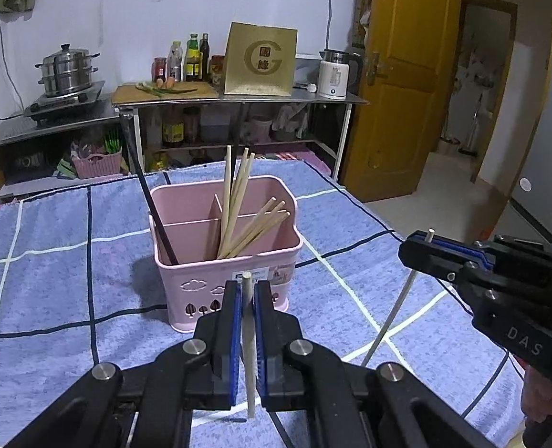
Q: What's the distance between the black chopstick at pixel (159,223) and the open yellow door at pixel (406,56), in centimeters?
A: roughly 170.9 centimeters
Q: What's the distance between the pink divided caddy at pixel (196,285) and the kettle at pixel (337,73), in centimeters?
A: roughly 126.0 centimeters
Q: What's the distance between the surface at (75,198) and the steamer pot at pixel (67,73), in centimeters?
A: roughly 83.8 centimeters
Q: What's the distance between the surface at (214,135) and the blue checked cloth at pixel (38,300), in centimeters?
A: roughly 134.7 centimeters
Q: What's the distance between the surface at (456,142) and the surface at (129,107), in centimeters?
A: roughly 385.1 centimeters
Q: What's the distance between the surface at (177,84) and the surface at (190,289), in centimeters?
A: roughly 120.1 centimeters
